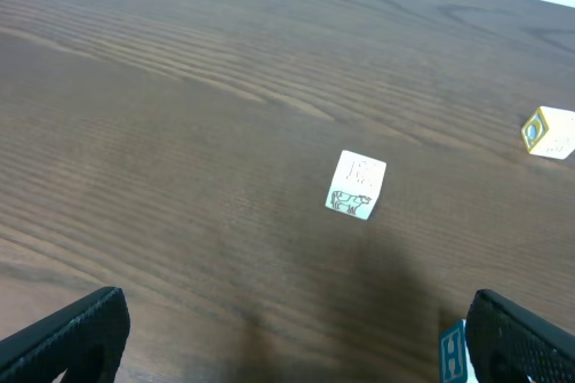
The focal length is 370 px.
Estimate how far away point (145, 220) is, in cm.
23.3
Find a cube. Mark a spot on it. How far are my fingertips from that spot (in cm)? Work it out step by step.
Where the fingertips would meet: pixel (290, 309), depth ≈ 9.5 cm
Cube: pixel (554, 133), depth ≈ 28.8 cm
Ahead = object depth - fingertip depth = 28.8 - 9.5 = 19.3 cm
Right of the fingertips ≈ 20.5 cm
Down from the fingertips ≈ -6.9 cm
Total distance = √(ahead² + right² + down²) = √(19.3² + 20.5² + (-6.9)²) = 29.0 cm
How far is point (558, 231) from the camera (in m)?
0.262
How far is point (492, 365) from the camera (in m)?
0.084
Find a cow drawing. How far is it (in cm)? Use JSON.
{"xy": [343, 199], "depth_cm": 24.0}
